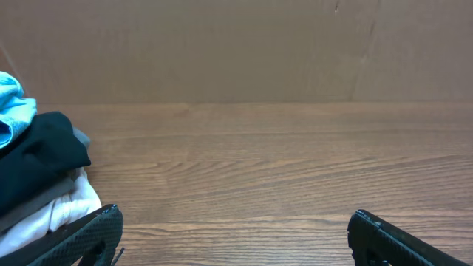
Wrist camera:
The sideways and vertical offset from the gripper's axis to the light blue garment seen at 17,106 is 274mm left and 28mm down.
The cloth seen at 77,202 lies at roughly 285mm from the camera.
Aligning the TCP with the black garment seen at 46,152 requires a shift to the left.
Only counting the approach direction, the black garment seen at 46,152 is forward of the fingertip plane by 136mm.
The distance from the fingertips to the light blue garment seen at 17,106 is 346mm.
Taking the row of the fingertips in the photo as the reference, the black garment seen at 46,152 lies above it.
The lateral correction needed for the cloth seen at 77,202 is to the left.
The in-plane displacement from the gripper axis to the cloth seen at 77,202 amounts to 190mm left and 127mm down.
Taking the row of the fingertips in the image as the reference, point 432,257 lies below it.
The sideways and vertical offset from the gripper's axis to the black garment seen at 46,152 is 192mm left and 51mm down.
